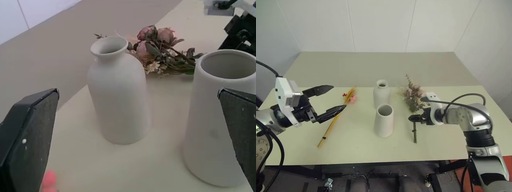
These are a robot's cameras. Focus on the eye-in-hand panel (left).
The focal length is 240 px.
Query: Which is the closer of the two, the point at (203, 78) or the point at (40, 23)?
Result: point at (203, 78)
Query: Find out if the point at (186, 7) is farther than 100cm from the camera
(yes/no)
Result: no
Query: need distance the point at (138, 140) to the point at (186, 7)
[cm] Number only.
Result: 50.9
Query: Between the point at (250, 9) and the point at (155, 39), how far is it in cm? Number only.
Result: 16.2
Query: Quick one: depth of the point at (138, 140) in cm? Number only.
Result: 35.0
